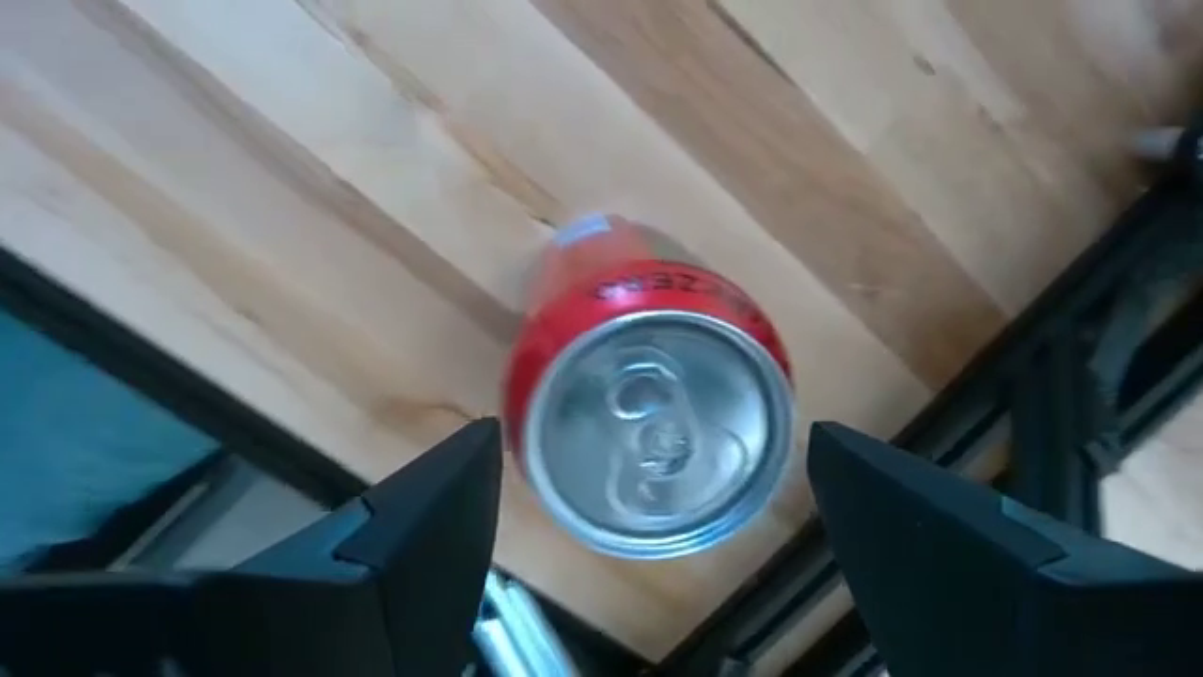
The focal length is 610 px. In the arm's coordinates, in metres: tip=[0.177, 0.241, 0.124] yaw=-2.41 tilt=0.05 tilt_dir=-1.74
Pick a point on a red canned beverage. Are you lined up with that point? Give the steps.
Red canned beverage: at (649, 433)
Going straight down, the gripper lands at: (662, 415)
Gap right in the image ≈ -0.002 m
Gap up in the image ≈ -0.004 m
Image right, in the arm's axes = (cos(yaw), sin(yaw)) = (cos(-2.41), sin(-2.41)) = (-0.744, -0.668)
Image up, in the arm's axes = (-sin(yaw), cos(yaw)) = (0.668, -0.744)
Move = gap right × image right + gap up × image up = -0.002 × (-0.744, -0.668) + (-0.004) × (0.668, -0.744) = (-0.001, 0.004) m
Goal = tip + move = (0.177, 0.241) + (-0.001, 0.004) = (0.176, 0.245) m
Length of the move = √((-0.001)² + 0.004²) = 0.004 m
Lined up (within 0.02 m)? 0.004 < 0.02, so yes
